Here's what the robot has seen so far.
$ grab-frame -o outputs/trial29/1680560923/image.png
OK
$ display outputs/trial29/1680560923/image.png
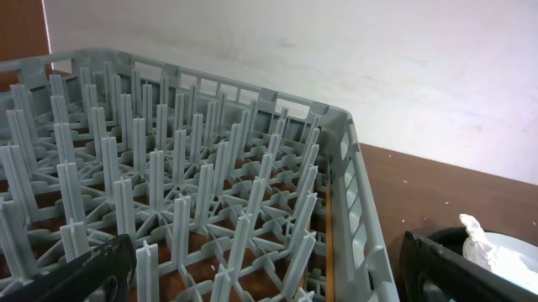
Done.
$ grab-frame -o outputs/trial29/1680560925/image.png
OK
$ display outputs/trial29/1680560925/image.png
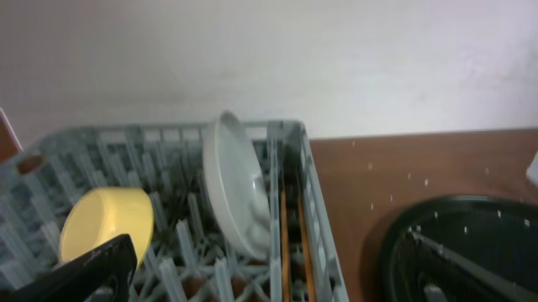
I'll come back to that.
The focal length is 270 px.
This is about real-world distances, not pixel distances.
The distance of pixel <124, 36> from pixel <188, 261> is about 47.2 cm.
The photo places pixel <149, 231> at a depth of 31.7 cm.
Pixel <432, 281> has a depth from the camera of 7.9 cm.
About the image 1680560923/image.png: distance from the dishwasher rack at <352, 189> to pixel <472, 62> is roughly 43.8 cm
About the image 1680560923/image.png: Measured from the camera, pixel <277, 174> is 40.8 cm away.
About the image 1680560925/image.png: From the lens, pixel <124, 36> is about 55.1 cm away.
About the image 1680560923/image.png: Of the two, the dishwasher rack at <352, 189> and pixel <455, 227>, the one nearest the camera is the dishwasher rack at <352, 189>.
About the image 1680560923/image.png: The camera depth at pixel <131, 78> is 51.9 cm.
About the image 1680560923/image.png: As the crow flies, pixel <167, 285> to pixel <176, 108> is 31.0 cm.
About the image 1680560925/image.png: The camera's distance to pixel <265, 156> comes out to 57.0 cm.
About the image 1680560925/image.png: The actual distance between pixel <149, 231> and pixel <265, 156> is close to 29.7 cm.
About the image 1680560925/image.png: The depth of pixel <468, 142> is 64.4 cm.
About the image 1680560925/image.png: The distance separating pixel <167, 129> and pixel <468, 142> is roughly 68.7 cm.
